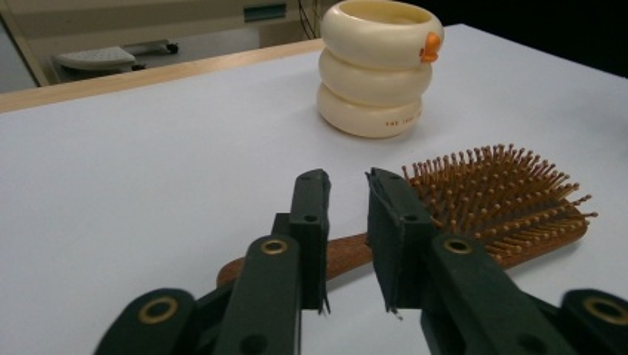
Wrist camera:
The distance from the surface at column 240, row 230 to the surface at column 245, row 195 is 3.2 centimetres.
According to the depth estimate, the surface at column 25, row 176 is 23.6 centimetres from the camera.
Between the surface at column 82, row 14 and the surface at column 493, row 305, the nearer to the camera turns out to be the surface at column 493, row 305.
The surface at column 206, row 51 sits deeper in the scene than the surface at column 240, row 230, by 169.2 centimetres.
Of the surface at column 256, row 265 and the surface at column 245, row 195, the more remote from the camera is the surface at column 245, row 195.
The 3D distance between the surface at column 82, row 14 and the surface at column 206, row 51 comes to 85.2 centimetres.
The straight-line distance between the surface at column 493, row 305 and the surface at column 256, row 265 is 4.4 centimetres.
